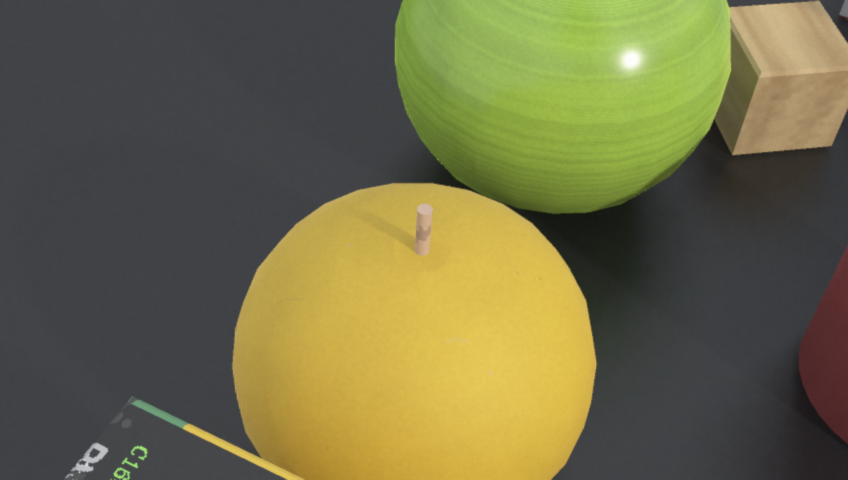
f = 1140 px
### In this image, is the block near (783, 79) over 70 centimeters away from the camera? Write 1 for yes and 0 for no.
0

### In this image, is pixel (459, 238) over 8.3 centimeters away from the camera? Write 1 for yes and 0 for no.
1

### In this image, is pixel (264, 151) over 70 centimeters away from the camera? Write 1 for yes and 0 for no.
0

